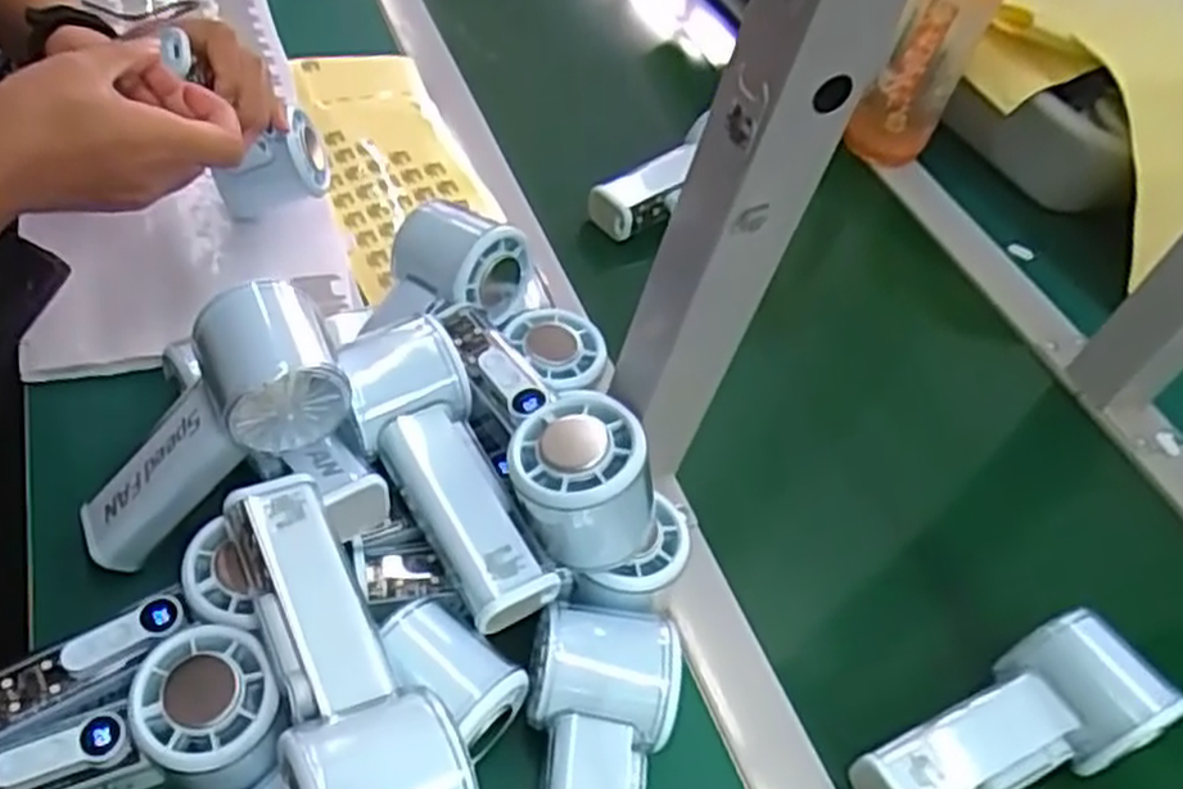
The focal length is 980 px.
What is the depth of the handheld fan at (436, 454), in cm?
44.7
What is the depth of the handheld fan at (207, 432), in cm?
44.0
